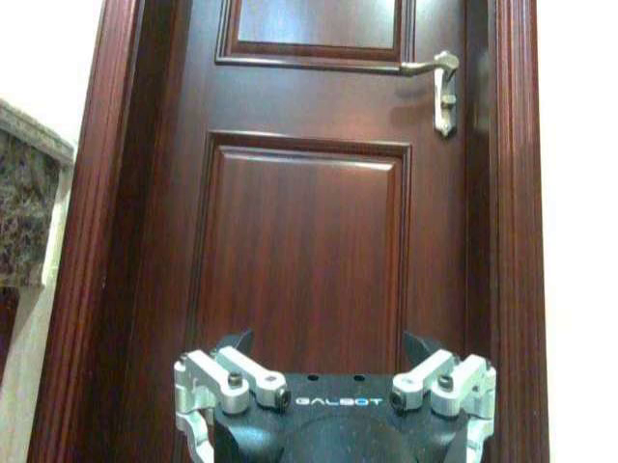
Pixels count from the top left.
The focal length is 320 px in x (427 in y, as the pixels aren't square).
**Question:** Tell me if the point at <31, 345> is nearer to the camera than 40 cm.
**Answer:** No.

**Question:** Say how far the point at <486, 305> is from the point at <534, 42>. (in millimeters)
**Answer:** 359 mm.

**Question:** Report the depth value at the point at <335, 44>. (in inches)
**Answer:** 27.9 in.

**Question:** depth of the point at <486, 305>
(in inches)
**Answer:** 21.2 in.

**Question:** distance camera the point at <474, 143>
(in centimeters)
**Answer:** 61.8 cm.

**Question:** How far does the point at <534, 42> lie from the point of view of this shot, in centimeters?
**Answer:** 55.8 cm.

